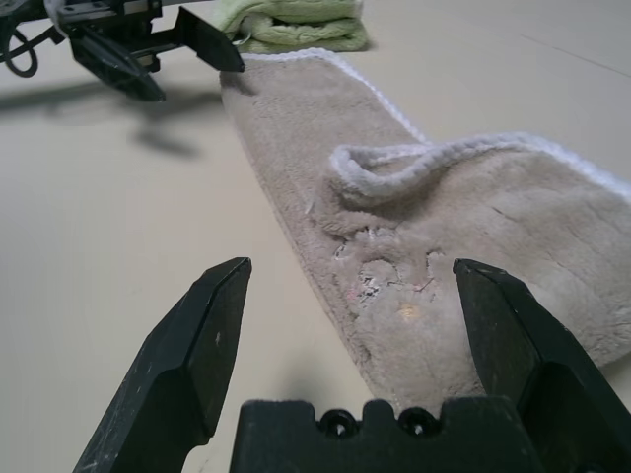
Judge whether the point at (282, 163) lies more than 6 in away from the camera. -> Yes
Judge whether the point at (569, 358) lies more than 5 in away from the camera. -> No
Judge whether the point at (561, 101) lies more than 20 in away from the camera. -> No
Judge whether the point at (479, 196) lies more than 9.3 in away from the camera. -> No
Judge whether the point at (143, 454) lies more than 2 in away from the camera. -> Yes
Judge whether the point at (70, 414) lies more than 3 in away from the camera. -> Yes
